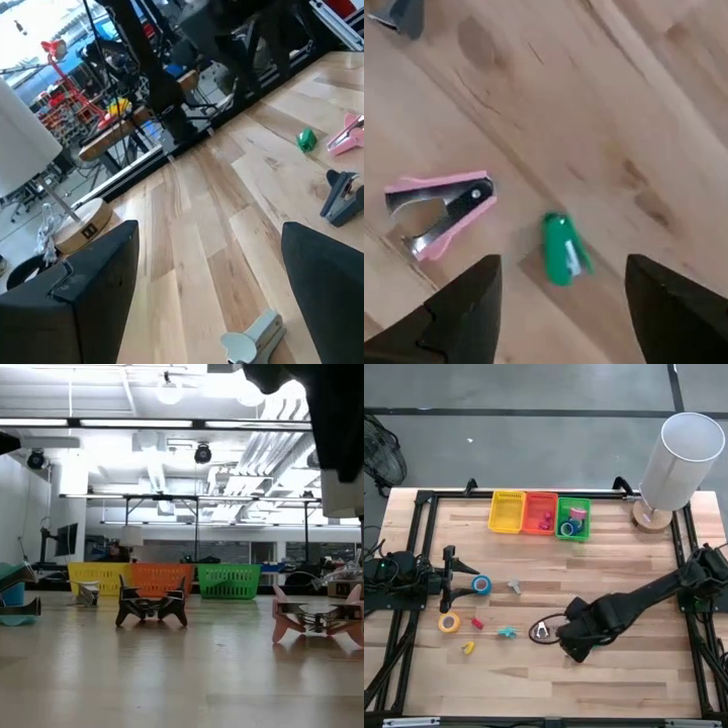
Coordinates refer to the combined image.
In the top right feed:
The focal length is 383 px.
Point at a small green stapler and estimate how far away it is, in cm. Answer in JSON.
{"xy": [560, 247], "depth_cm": 20.5}
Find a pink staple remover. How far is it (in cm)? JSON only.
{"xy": [468, 200], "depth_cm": 20.3}
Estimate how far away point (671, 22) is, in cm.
19.7
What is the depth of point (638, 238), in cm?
22.3
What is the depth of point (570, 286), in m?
0.229
